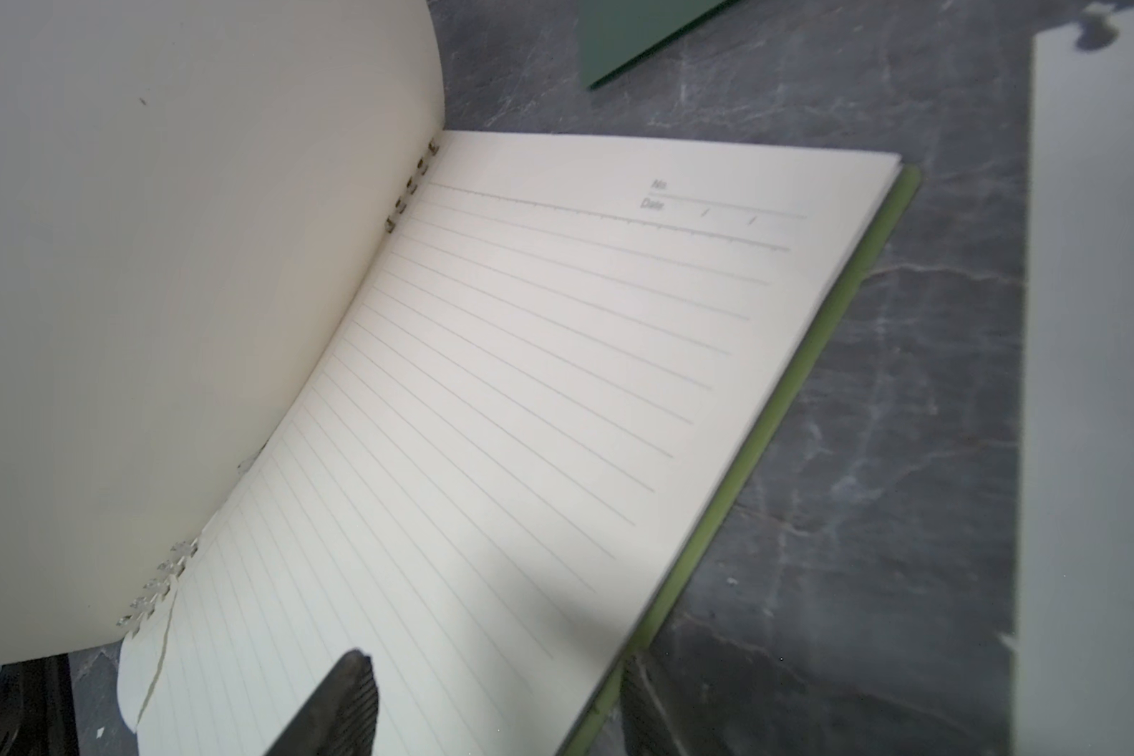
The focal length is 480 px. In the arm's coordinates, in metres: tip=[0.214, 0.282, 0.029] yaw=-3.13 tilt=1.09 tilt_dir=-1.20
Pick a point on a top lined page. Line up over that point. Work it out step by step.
Top lined page: at (456, 520)
Going straight down, the gripper lands at: (549, 676)
Error right in the picture ≈ -0.027 m
Error up in the picture ≈ 0.037 m
Picture right, in the arm's axes = (cos(yaw), sin(yaw)) = (cos(-3.13), sin(-3.13)) = (-1.000, -0.012)
Picture up, in the arm's axes = (-sin(yaw), cos(yaw)) = (0.012, -1.000)
Move = error right · picture right + error up · picture up = -0.027 · (-1.000, -0.012) + 0.037 · (0.012, -1.000) = (0.027, -0.037) m
New position = tip + move = (0.214, 0.282) + (0.027, -0.037) = (0.241, 0.245) m
Length of the move = √(0.027² + (-0.037)²) = 0.046 m
Lined up to begin with (within 0.02 m)? 0.046 ≥ 0.02, so no
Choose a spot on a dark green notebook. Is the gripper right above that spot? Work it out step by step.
Dark green notebook: at (637, 8)
Going straight down, the gripper lands at: (549, 676)
Error right in the picture ≈ 0.052 m
Error up in the picture ≈ 0.194 m
Picture right, in the arm's axes = (cos(yaw), sin(yaw)) = (cos(-3.13), sin(-3.13)) = (-1.000, -0.012)
Picture up, in the arm's axes = (-sin(yaw), cos(yaw)) = (0.012, -1.000)
Move = error right · picture right + error up · picture up = 0.052 · (-1.000, -0.012) + 0.194 · (0.012, -1.000) = (-0.050, -0.195) m
New position = tip + move = (0.214, 0.282) + (-0.050, -0.195) = (0.164, 0.087) m
Length of the move = √((-0.050)² + (-0.195)²) = 0.201 m
Lined up (within 0.02 m)? 0.201 ≥ 0.02, so no
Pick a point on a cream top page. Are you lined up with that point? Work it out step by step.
Cream top page: at (122, 157)
Going straight down, the gripper lands at: (549, 676)
Error right in the picture ≈ -0.069 m
Error up in the picture ≈ 0.111 m
Picture right, in the arm's axes = (cos(yaw), sin(yaw)) = (cos(-3.13), sin(-3.13)) = (-1.000, -0.012)
Picture up, in the arm's axes = (-sin(yaw), cos(yaw)) = (0.012, -1.000)
Move = error right · picture right + error up · picture up = -0.069 · (-1.000, -0.012) + 0.111 · (0.012, -1.000) = (0.070, -0.110) m
New position = tip + move = (0.214, 0.282) + (0.070, -0.110) = (0.284, 0.172) m
Length of the move = √(0.070² + (-0.110)²) = 0.130 m
Lined up (within 0.02 m)? 0.130 ≥ 0.02, so no
